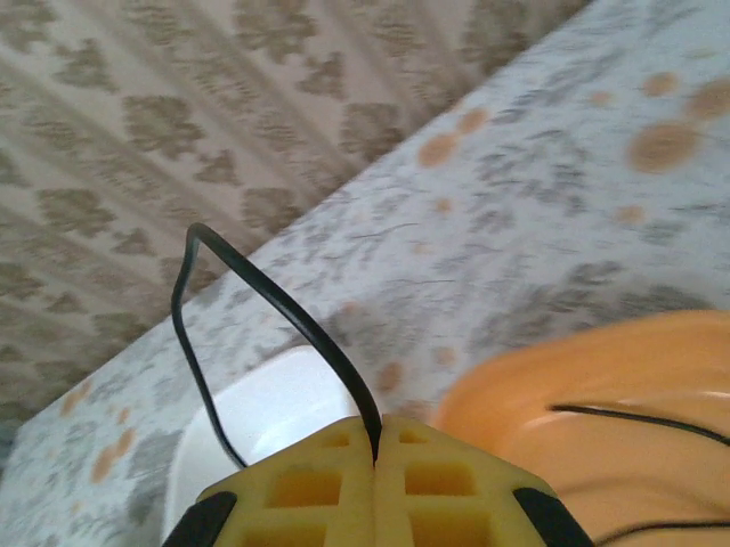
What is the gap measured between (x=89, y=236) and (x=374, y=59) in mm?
352

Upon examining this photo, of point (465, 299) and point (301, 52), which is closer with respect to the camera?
point (465, 299)

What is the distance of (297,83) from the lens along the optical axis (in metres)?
0.398

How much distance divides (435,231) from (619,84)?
171mm

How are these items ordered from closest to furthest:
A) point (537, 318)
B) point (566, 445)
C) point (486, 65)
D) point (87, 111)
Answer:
point (566, 445)
point (537, 318)
point (87, 111)
point (486, 65)

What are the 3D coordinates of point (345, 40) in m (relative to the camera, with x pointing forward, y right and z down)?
(0.378, -0.020, -0.199)

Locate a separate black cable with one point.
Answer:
(268, 298)

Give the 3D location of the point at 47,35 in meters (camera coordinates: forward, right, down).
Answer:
(0.336, -0.245, -0.181)

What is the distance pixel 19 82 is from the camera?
1.167 feet

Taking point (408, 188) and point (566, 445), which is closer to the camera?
point (566, 445)

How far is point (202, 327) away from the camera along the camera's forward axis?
506 millimetres

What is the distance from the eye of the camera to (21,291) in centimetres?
51.4

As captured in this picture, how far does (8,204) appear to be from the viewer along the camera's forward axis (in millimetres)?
431

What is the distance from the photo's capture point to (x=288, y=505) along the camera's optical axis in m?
0.071

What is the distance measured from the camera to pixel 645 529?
19.8cm

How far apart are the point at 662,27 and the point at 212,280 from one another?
507 mm

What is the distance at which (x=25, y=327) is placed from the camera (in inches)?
22.05

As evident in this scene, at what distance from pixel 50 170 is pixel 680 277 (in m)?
0.510
